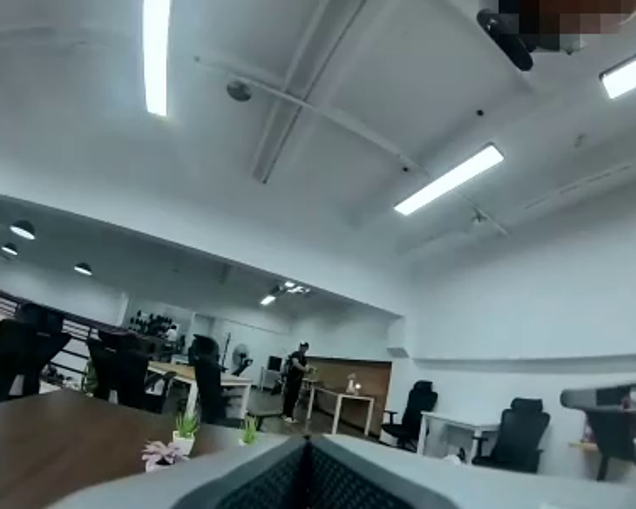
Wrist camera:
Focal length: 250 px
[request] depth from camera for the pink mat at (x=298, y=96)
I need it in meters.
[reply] Not in the image.
[request] How long would a straight line from the point at (x=161, y=313) to the point at (x=239, y=182) be (meters)?
[reply] 2.79 m.
[request] Give a pixel on an office, and its distance along the optical axis in meters.
[reply] (x=309, y=246), 3.43 m
